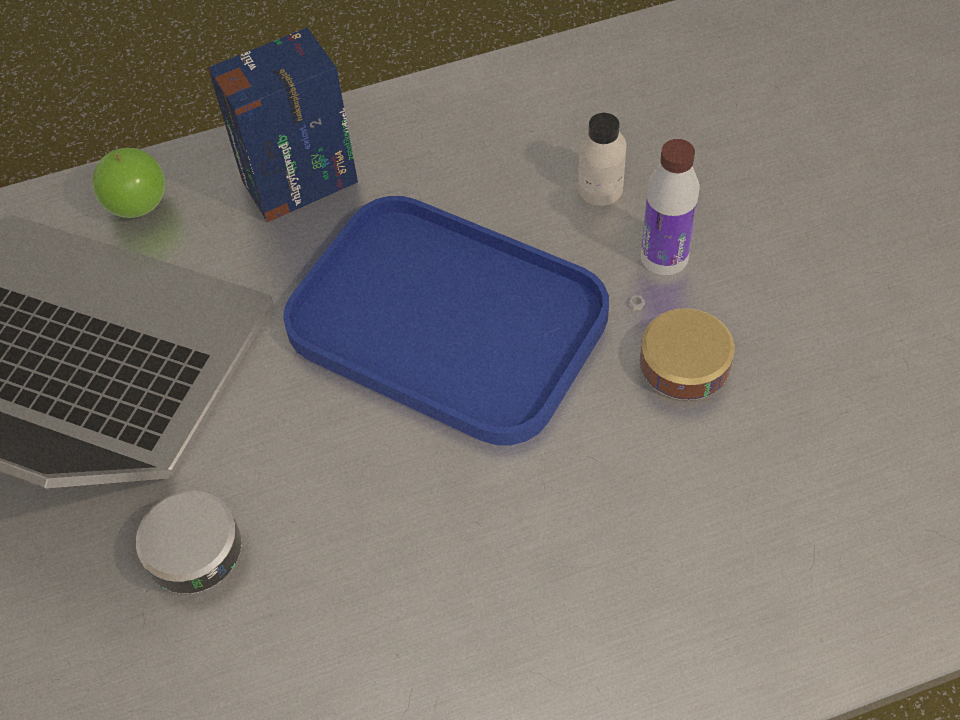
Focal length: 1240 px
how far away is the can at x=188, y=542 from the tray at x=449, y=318 0.33 m.
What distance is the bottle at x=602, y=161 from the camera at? 1.23 m.
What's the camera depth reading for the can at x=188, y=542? 1.05 m.
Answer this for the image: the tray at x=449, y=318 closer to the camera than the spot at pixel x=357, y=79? Yes.
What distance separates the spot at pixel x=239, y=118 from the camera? 1.16 m.
